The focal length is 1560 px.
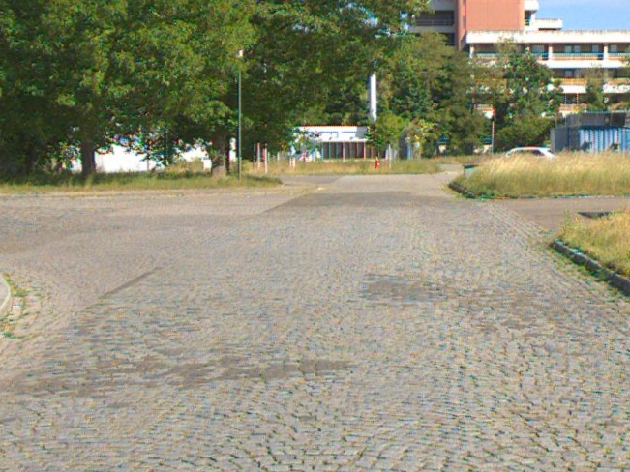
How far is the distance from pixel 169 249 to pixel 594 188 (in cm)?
2763

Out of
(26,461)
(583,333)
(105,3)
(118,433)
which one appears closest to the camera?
(26,461)

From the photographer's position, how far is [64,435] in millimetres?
8698

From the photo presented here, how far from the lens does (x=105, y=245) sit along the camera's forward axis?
25.9m

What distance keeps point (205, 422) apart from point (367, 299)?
282 inches

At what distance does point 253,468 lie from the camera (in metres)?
7.59

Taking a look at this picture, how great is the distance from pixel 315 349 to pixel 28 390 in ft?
7.66

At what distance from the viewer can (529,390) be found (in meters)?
10.00

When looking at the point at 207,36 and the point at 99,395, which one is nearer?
the point at 99,395

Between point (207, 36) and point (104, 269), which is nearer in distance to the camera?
point (104, 269)

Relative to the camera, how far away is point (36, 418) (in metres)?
9.32

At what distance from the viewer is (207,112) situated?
216 ft

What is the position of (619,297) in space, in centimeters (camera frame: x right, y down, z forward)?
(325, 63, 1650)

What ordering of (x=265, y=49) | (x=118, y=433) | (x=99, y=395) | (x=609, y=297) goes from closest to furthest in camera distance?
(x=118, y=433) < (x=99, y=395) < (x=609, y=297) < (x=265, y=49)

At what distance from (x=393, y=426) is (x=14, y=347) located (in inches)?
212

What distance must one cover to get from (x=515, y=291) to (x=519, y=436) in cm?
889

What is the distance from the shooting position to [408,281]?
17887mm

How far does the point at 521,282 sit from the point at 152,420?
9.80 m

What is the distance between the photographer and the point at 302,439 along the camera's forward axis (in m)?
8.20

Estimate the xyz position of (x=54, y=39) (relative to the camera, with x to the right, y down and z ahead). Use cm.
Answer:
(-840, -609, 5119)

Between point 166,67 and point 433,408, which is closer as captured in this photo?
point 433,408

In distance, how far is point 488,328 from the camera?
13537mm

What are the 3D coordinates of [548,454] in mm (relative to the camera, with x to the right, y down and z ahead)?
(1199, 1070, 8017)
